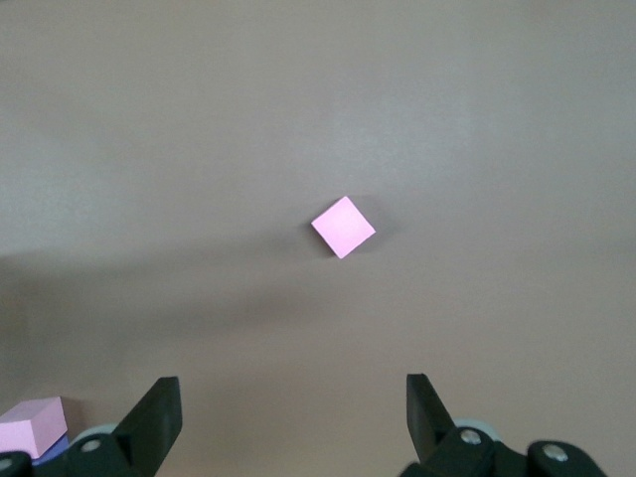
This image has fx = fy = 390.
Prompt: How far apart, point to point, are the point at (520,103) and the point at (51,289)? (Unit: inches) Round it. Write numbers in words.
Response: Twenty-nine inches.

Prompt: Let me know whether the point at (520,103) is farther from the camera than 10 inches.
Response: Yep.

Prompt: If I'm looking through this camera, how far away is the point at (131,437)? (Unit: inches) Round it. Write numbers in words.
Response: Four inches.

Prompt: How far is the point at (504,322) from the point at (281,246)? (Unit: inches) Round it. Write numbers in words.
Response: Fourteen inches.

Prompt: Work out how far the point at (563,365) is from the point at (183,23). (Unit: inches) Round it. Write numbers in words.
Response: Thirty inches.

